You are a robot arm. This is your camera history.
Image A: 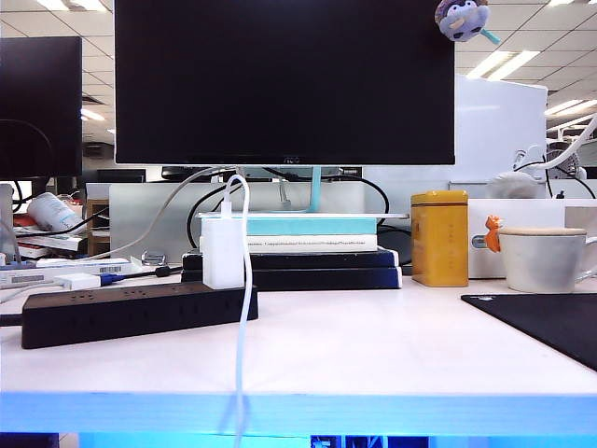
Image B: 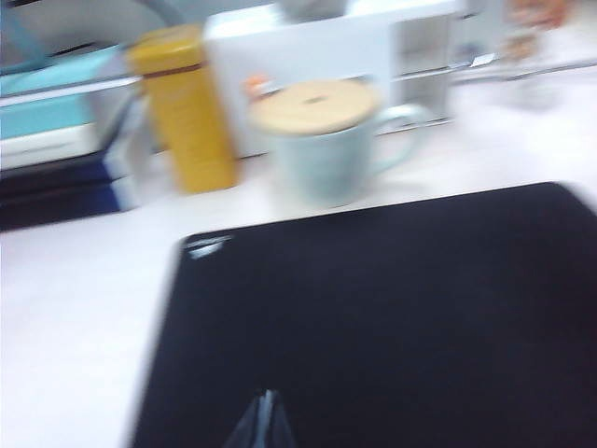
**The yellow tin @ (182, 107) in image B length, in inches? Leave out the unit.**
5.6

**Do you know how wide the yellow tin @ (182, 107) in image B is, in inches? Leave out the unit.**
2.3

